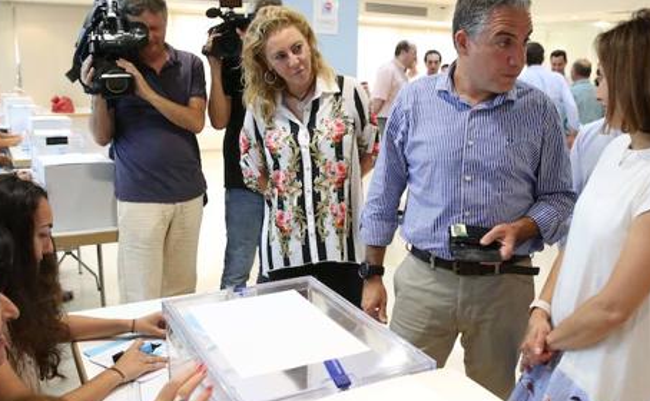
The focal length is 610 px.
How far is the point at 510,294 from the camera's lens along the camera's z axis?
151 cm

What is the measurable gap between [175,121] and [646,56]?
1.63m

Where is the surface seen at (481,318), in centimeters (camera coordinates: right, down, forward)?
(40, 30, 152)

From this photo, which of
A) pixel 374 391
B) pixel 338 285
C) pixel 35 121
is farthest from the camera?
pixel 35 121

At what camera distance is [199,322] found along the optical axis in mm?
1007

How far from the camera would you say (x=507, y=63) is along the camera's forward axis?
1425 millimetres

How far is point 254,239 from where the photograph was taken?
260 cm

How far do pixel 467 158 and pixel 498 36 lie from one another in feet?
0.98

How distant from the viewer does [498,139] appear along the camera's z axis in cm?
149

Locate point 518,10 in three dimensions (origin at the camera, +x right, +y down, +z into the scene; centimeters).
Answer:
(45, -44, 141)

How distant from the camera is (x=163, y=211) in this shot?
2.30 m

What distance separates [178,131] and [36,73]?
9021 millimetres

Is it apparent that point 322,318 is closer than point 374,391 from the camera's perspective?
No

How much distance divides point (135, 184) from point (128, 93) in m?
0.33

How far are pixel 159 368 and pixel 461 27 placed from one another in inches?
42.5

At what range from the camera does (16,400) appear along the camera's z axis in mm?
574

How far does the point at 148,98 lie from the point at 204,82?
27 cm

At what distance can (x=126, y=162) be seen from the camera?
2283 mm

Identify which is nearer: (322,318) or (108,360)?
(322,318)

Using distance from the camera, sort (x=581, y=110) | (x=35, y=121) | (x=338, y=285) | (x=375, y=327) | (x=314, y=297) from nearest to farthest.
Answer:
(x=375, y=327)
(x=314, y=297)
(x=338, y=285)
(x=35, y=121)
(x=581, y=110)

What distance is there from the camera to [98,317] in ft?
5.56

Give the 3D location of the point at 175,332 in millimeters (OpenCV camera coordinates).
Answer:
(-253, 225, 1048)

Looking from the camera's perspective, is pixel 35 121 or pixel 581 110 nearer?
pixel 35 121
